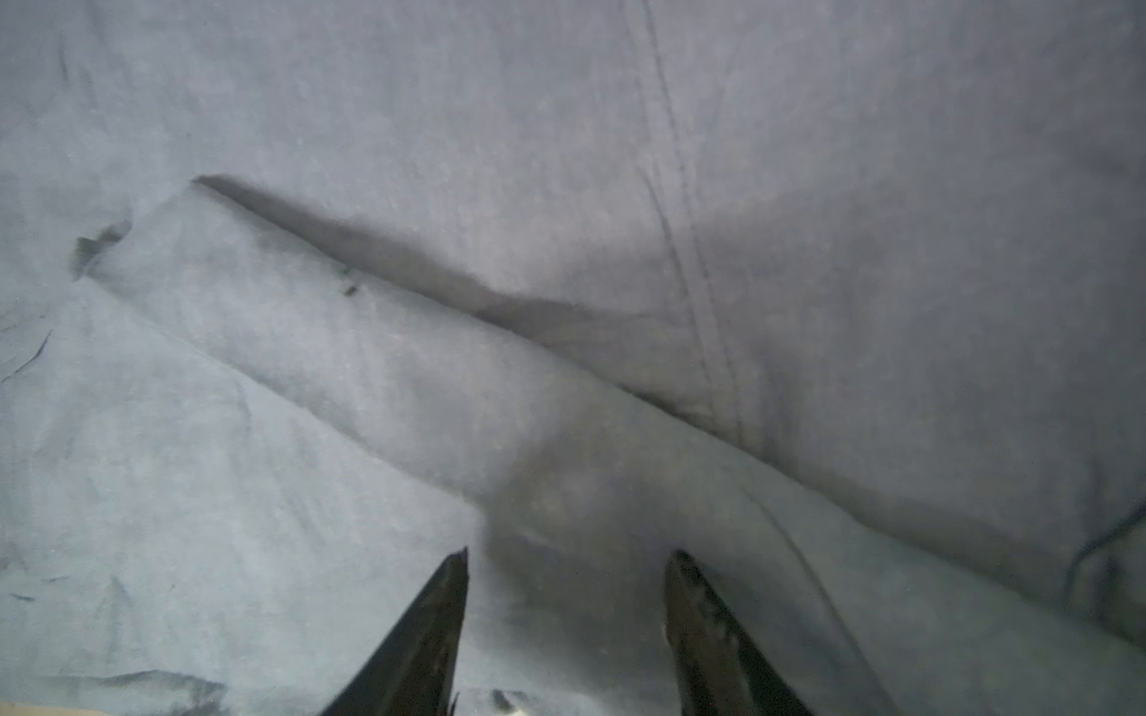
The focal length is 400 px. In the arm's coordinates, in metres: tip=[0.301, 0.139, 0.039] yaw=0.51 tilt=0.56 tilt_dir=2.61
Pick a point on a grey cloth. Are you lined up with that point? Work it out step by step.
Grey cloth: at (284, 434)
Spot straight below the gripper: (578, 554)
Gap right in the image ~ -0.091 m
Gap up in the image ~ 0.027 m
Image right, in the arm's axes = (cos(yaw), sin(yaw)) = (cos(0.51), sin(0.51)) = (0.873, 0.488)
Image up, in the arm's axes = (-sin(yaw), cos(yaw)) = (-0.488, 0.873)
Move = gap right * image right + gap up * image up = -0.091 * (0.873, 0.488) + 0.027 * (-0.488, 0.873) = (-0.093, -0.021) m
Goal = tip + move = (0.301, 0.139) + (-0.093, -0.021) = (0.208, 0.118) m
Distance to move = sqrt((-0.093)**2 + (-0.021)**2) = 0.095 m
Lined up (within 0.02 m)? 0.095 >= 0.02, so no
